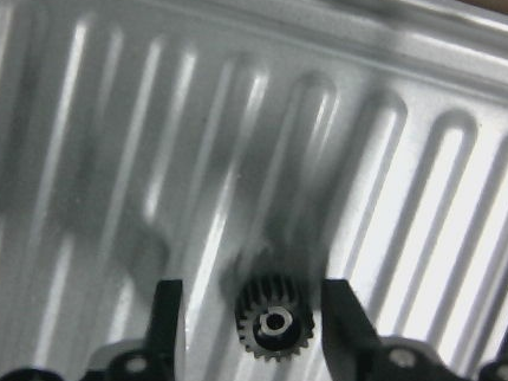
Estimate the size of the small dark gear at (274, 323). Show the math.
Physical span ~ 2.2 cm
Opposite edges: (265, 276), (281, 357)
Apparent span = sqrt((281 - 265)**2 + (357 - 276)**2) = 83 px
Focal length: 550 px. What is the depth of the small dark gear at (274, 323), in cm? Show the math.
Distance = focal length * physical span / apparent span = 550 * 2.2 / 83 = 14.6 cm
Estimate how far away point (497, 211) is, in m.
0.16
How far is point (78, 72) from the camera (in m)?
0.15
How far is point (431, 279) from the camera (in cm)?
16.0
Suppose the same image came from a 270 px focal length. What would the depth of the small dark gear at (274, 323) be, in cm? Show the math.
Distance = focal length * physical span / apparent span = 270 * 2.2 / 83 = 7.2 cm
